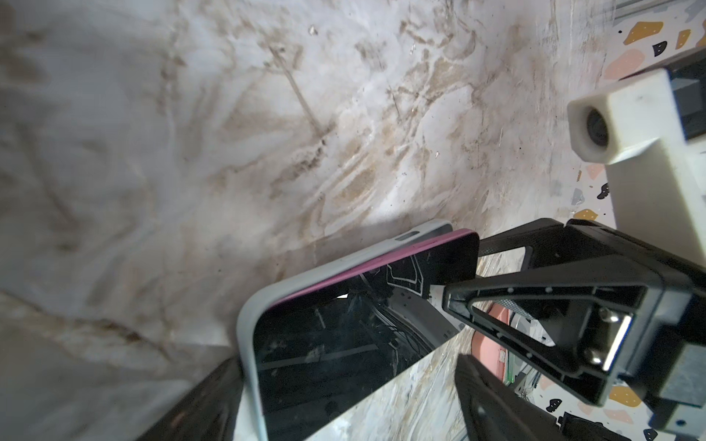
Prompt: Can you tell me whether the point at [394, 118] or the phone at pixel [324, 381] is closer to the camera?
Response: phone at pixel [324, 381]

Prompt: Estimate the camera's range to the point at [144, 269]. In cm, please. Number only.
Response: 7.3

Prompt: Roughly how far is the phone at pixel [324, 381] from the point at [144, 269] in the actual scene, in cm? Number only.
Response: 7.9

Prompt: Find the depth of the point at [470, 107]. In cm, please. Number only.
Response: 18.3

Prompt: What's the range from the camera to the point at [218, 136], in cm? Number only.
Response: 8.0

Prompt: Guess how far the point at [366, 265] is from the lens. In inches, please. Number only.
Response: 4.5

